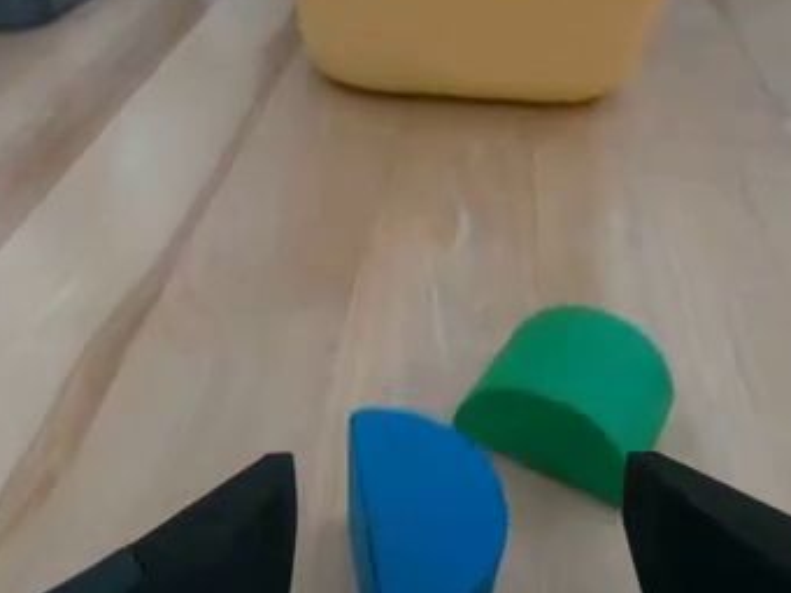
After a horizontal mirror of the image, is the blue block located at [424, 484] found to the right or left of the green block located at [564, 408]?
=> Right
If a tool sweeps the blue block located at [424, 484] rightward in the camera image, does the blue block located at [424, 484] get closer to the green block located at [564, 408]?
=> Yes
